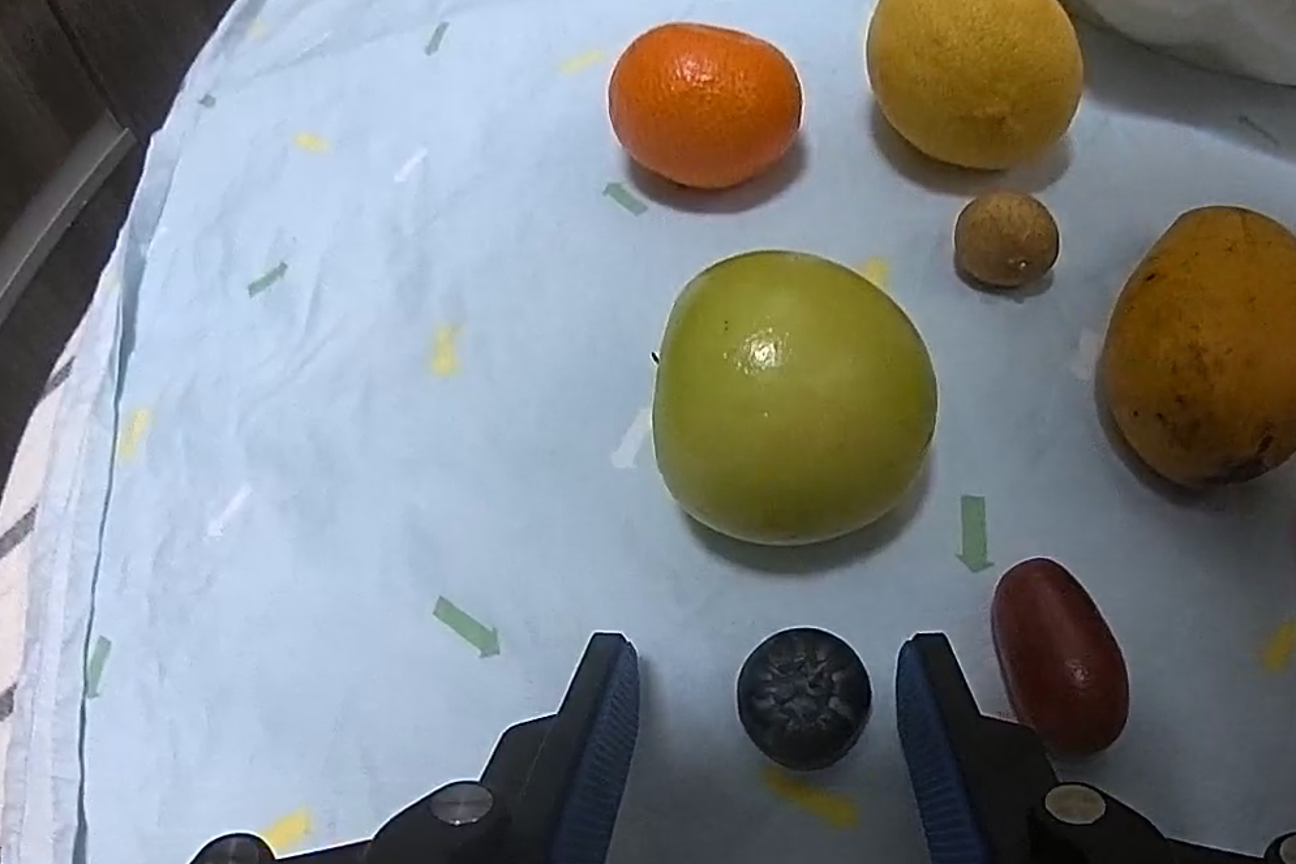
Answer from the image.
If a cover slid in from the right edge of the image, would the green apple be hidden after or before the mango?
after
Someone told to hand over the left one of the mango and the green apple, as seen in this photo, gives the mango. Was that wrong?
yes
To push the yellow citrus off the farther of the photo's left and right edges, which side of it do I poke, right or left?
right
If you kept only the pixel columns with index below width / 2, would the yellow citrus still be visible?
no
